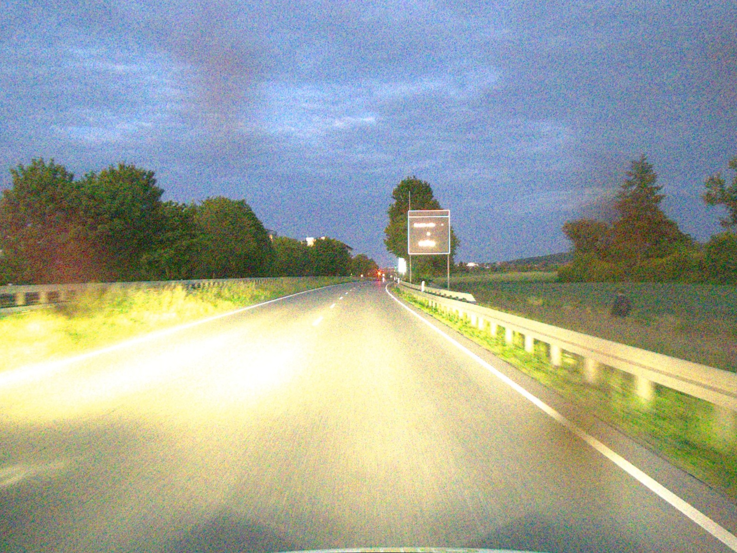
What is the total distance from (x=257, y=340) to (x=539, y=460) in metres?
11.4

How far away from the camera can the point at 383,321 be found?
2430 cm

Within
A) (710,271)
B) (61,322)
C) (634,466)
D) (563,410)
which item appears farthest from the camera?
(710,271)

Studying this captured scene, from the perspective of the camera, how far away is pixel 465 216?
6476cm

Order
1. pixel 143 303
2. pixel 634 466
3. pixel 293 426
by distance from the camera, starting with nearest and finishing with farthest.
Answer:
pixel 634 466
pixel 293 426
pixel 143 303

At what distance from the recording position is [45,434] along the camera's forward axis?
7.09m

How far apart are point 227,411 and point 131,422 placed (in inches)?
42.7

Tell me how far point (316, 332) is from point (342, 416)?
11415 mm

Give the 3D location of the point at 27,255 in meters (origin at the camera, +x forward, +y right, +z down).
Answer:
(51.93, -23.60, -1.38)

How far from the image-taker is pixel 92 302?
1954cm

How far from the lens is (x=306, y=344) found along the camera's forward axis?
1600 centimetres

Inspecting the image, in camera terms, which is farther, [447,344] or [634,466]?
[447,344]

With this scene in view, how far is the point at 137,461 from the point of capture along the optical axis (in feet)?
19.9

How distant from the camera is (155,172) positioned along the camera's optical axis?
67913 mm

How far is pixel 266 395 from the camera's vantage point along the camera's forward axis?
9.32m

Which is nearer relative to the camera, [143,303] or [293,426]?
[293,426]

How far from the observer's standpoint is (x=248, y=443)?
676 centimetres

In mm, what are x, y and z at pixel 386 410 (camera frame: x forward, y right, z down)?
(8494, 204, 1460)

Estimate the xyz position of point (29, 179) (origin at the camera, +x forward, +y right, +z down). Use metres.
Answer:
(52.06, -23.53, -6.42)

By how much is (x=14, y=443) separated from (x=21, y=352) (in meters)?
6.02

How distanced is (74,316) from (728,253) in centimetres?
6799

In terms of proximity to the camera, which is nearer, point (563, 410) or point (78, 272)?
point (563, 410)

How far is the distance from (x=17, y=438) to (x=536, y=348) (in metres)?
10.5
